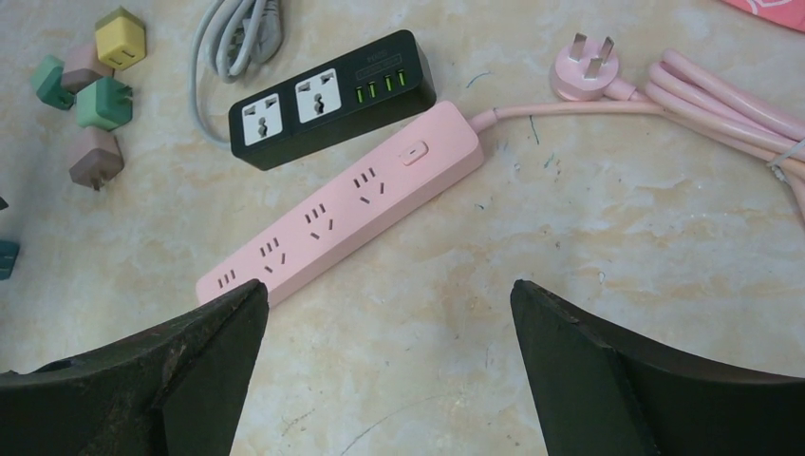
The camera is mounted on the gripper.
(1) Picture this frame reflected across its vertical center line. On which side of the plug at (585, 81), left or right, does the black power strip land?
a: left
b: right
Solution: b
(2) If the plug is the target, which direction of camera turn would worsen the aim, right or left?
a: left
b: right
Solution: a
